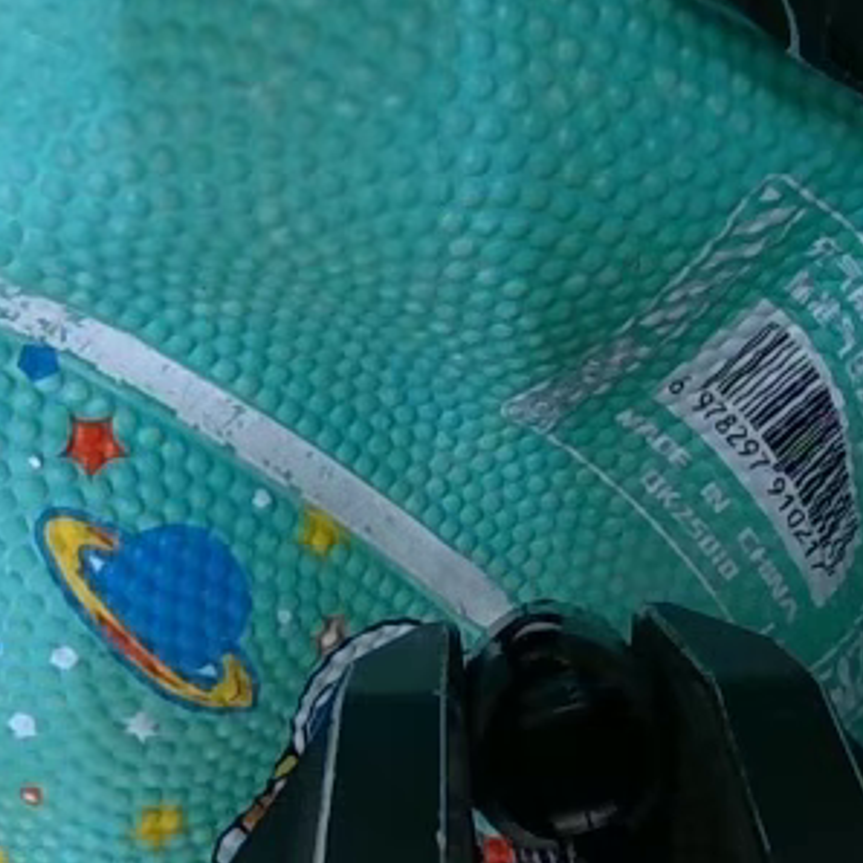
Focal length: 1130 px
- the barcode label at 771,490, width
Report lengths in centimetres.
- 1.1 centimetres
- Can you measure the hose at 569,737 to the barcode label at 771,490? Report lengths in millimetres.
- 34 millimetres
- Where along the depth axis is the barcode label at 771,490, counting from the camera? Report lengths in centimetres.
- 10.7 centimetres
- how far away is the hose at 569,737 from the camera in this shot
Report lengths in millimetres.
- 90 millimetres
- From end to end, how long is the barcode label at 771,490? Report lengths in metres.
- 0.023 metres
